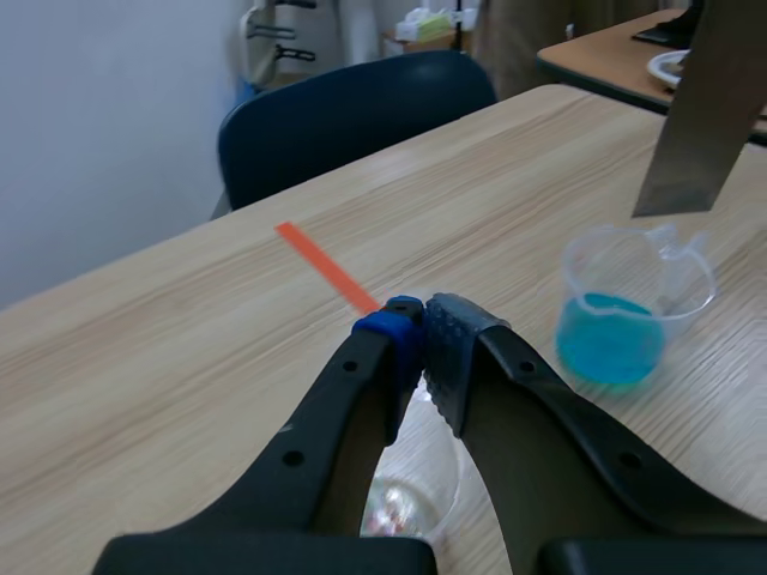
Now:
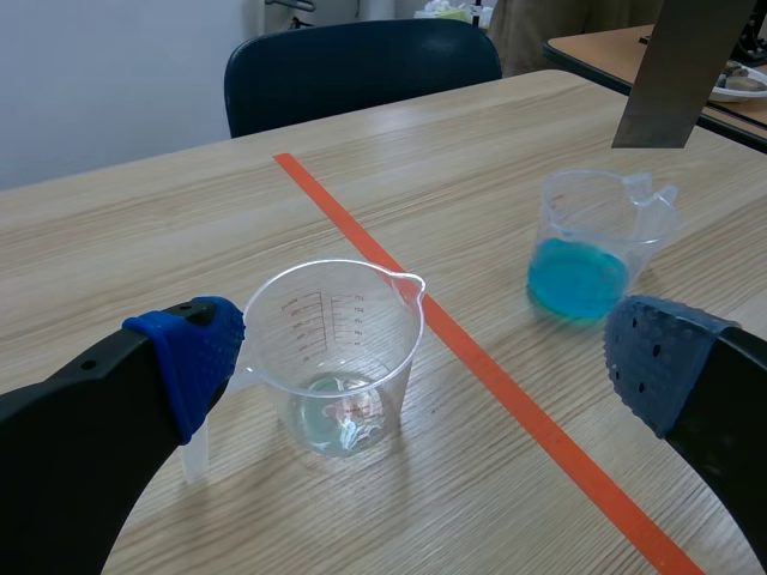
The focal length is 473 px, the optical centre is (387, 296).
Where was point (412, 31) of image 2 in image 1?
[402, 69]
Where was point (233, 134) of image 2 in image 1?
[233, 205]
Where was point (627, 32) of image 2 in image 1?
[617, 31]
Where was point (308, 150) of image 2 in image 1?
[311, 215]
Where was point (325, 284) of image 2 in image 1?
hidden
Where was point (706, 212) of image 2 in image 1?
[732, 233]
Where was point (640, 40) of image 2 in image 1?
[632, 37]
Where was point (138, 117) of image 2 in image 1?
[136, 175]
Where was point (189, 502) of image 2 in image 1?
out of view
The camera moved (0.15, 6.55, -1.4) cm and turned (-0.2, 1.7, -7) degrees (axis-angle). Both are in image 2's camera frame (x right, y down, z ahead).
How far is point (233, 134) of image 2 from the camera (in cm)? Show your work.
Same point in image 1: (233, 205)
Lens distortion: small
Corrected for the turn = (233, 205) rotated by (0.2, -1.7, 7) degrees = (230, 183)
Parallax in y = 183 − 134 = 49 px
Pixels from centre = 183 − 296 = -113 px
Depth = (focal length × move down − pixels from centre × move ahead) ÷ parallax = (473 × 6.55 − (-113) × (-1.4)) ÷ 49 = (3098.15 − 158.2) ÷ 49 = 2939.95 ÷ 49 = 60.0 cm
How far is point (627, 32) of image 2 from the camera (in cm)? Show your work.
Same point in image 1: (617, 31)
Lens distortion: small
Corrected for the turn = (617, 31) rotated by (0.2, -1.7, 7) degrees = (630, 62)
Parallax in y = 62 − 32 = 30 px
Pixels from centre = 62 − 296 = -234 px
Depth = (focal length × move down − pixels from centre × move ahead) ÷ parallax = (473 × 6.55 − (-234) × (-1.4)) ÷ 30 = (3098.15 − 327.6) ÷ 30 = 2770.55 ÷ 30 = 92.4 cm
